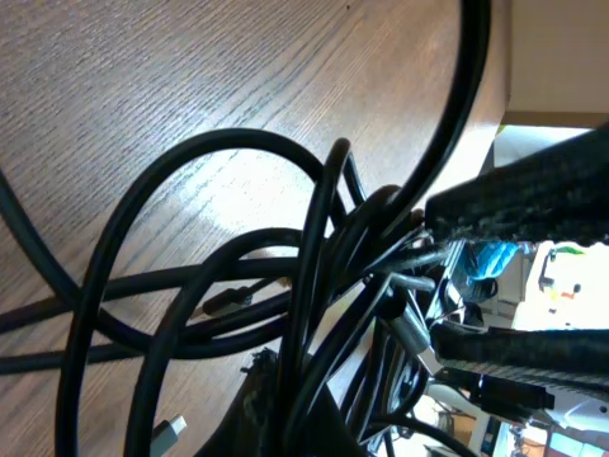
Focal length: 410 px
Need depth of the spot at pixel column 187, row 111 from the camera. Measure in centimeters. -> 19.5
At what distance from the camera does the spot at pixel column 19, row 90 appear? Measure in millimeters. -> 137
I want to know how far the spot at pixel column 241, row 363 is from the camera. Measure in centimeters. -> 26.2
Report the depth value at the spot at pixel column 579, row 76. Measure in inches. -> 27.2
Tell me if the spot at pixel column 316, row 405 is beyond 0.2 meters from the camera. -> No
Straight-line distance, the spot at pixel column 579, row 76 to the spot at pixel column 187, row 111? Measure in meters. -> 0.739
